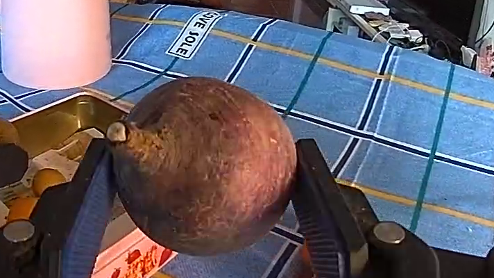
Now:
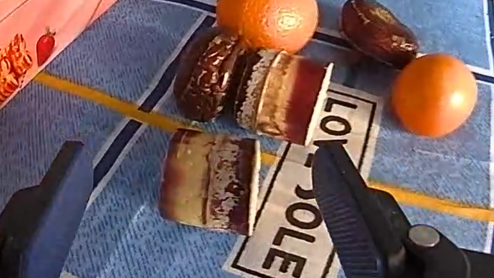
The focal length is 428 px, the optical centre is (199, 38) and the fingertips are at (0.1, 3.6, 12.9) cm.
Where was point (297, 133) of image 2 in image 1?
out of view
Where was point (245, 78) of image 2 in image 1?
out of view
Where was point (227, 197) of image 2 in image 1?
out of view
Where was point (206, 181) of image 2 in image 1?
out of view
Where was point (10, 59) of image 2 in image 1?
[144, 262]
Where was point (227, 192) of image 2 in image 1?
out of view
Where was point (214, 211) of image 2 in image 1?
out of view
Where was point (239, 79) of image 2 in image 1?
out of view
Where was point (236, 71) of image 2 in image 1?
out of view
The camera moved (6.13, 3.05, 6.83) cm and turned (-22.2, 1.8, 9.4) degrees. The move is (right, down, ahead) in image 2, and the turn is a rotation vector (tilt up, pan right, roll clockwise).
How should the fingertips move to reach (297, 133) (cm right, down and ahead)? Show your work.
Same point in image 1: out of view, so can't triangulate
Estimated depth ≈ 14.7 cm
Right of the camera ≈ 3.5 cm
Down from the camera ≈ 3.4 cm
From the fingertips = (right, down, depth) − fingertips = (3.5, 3.4, 14.7) − (0.1, 3.6, 12.9) = (3.4, -0.2, 1.8) cm
Between the fingers? no
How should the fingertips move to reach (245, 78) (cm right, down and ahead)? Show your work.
Same point in image 1: out of view, so can't triangulate
Estimated depth ≈ 15.3 cm
Right of the camera = (x − centre x) × depth ÷ focal length = (245 − 199) × 15.3 ÷ 428 = 1.6 cm
Down from the camera = (y − centre y) × depth ÷ focal length = (78 − 38) × 15.3 ÷ 428 = 1.4 cm
From the fingertips = (right, down, depth) − fingertips = (1.6, 1.4, 15.3) − (0.1, 3.6, 12.9) = (1.5, -2.2, 2.4) cm
Between the fingers? no
